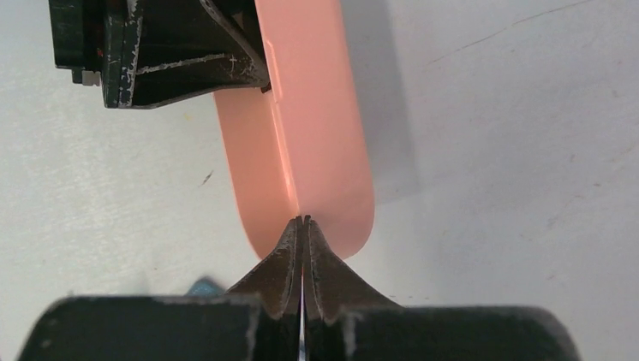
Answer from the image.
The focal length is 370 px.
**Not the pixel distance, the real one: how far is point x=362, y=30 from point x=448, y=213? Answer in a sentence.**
The distance of point x=362, y=30 from point x=448, y=213 is about 6.1 in.

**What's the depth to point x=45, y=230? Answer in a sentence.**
The camera is separated from point x=45, y=230 by 9.3 in.

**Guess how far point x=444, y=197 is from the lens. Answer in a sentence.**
The z-distance from the camera to point x=444, y=197 is 11.6 in.

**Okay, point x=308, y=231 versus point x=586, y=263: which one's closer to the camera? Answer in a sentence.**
Between point x=586, y=263 and point x=308, y=231, the nearer to the camera turns out to be point x=308, y=231.

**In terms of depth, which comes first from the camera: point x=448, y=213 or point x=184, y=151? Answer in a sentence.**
Of the two, point x=448, y=213 and point x=184, y=151, the one nearest the camera is point x=184, y=151.

